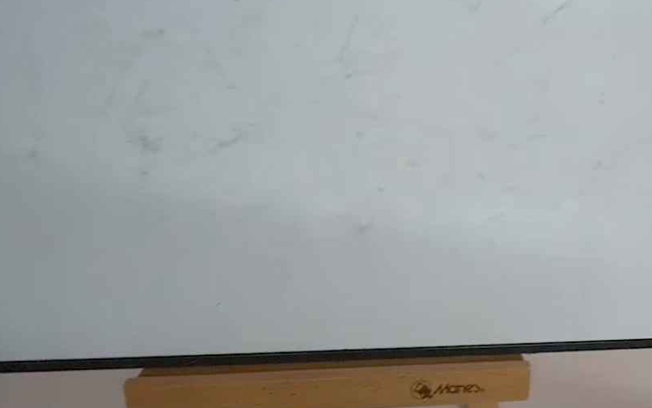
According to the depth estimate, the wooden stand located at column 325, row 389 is 27.1 cm from the camera.
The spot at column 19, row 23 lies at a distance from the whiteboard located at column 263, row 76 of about 9.0 cm.
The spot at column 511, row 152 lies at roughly 25.2 cm from the camera.
